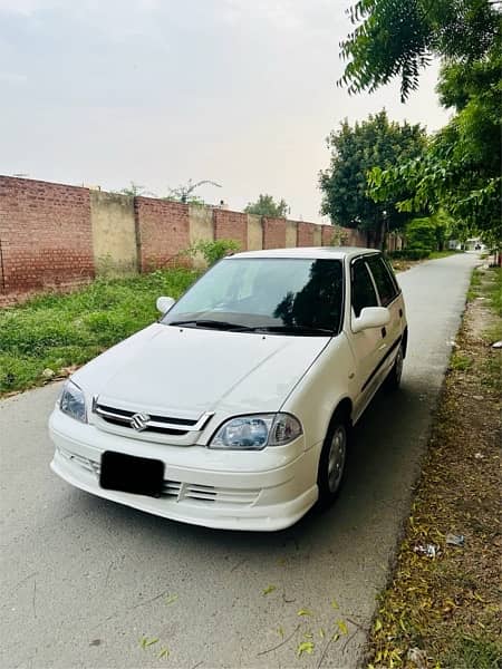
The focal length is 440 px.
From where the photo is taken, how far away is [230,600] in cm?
204

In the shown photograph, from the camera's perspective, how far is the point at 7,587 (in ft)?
6.95

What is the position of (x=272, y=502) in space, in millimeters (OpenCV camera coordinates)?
(108, 833, 2184)

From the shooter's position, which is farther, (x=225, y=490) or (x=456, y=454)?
(x=456, y=454)

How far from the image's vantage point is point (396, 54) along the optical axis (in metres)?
3.26

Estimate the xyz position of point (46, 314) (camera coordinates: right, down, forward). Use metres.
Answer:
(-3.45, -0.33, 7.42)

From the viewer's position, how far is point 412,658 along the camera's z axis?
1.75 meters

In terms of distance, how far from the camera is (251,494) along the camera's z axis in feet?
7.10

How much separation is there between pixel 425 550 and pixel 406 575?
0.87ft

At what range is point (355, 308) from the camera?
334cm

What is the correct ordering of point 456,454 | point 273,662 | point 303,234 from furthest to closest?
point 303,234
point 456,454
point 273,662

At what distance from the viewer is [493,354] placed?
6492 mm

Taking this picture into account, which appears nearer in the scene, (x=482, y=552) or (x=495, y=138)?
(x=482, y=552)

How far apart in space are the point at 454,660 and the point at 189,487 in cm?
131

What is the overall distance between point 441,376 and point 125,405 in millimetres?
4419

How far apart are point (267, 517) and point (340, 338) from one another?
1290 mm

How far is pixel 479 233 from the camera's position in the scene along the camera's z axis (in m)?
4.84

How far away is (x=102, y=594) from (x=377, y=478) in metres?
1.94

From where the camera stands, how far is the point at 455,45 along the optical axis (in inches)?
122

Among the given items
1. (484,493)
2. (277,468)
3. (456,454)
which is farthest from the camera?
(456,454)

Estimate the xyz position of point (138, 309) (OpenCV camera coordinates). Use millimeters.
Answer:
(-2085, -467, 8180)

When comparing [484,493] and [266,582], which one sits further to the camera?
[484,493]

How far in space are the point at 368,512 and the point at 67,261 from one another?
845 cm
